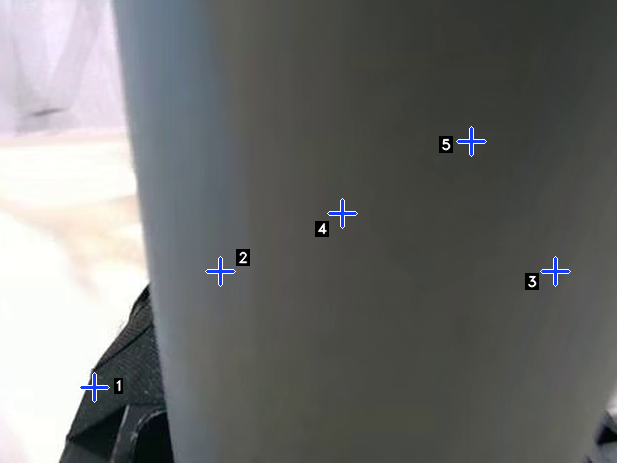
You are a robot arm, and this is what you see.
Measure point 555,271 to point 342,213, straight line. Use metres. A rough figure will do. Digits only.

0.02

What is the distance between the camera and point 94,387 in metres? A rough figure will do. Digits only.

0.07

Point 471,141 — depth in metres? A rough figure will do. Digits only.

0.05

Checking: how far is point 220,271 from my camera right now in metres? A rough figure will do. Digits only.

0.05

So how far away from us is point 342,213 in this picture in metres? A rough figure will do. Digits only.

0.05

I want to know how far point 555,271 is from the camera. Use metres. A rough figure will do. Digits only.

0.05

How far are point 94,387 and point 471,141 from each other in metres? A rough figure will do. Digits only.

0.06

